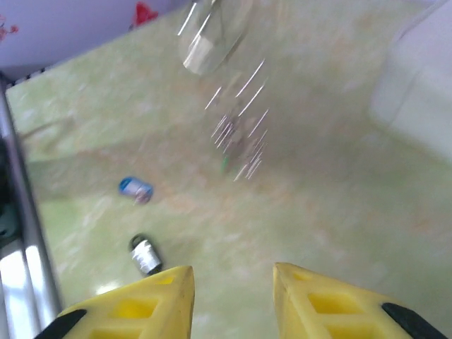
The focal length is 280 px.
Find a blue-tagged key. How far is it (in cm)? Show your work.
Location: (132, 186)
Edge pixels: (132, 196), (140, 180)
Size in the image = sqrt((140 - 132)^2 + (196 - 180)^2) = 18 px
True size ≈ 2.2 cm
Depth = focal length * true size / size in the image = 280 * 2.2 / 18 = 34.2 cm
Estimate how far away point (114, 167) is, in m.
0.368
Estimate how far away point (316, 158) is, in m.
0.335
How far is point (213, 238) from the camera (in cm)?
29.8
